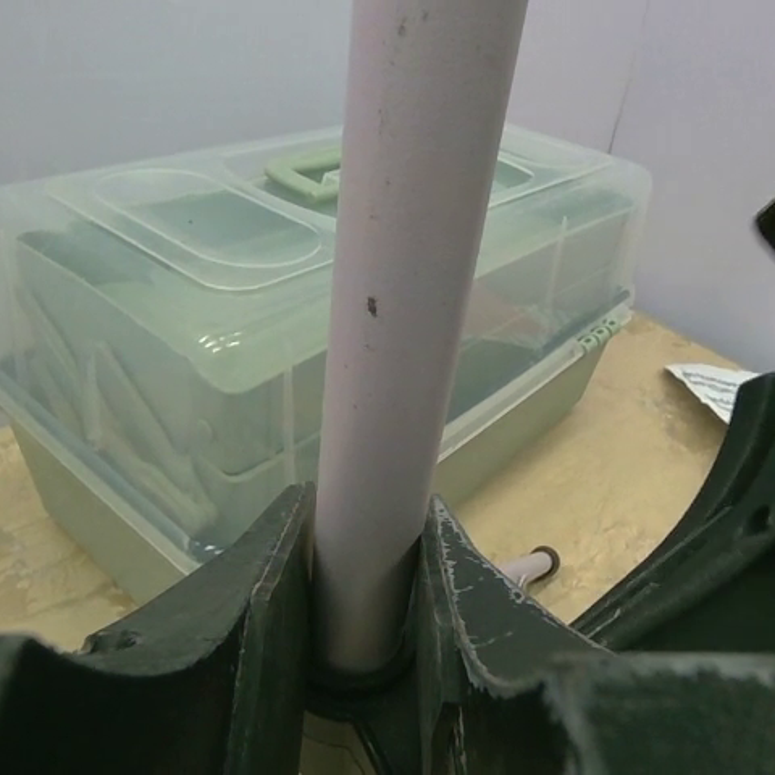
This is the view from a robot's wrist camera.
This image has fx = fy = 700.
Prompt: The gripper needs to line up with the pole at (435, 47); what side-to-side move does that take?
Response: right by 11 mm

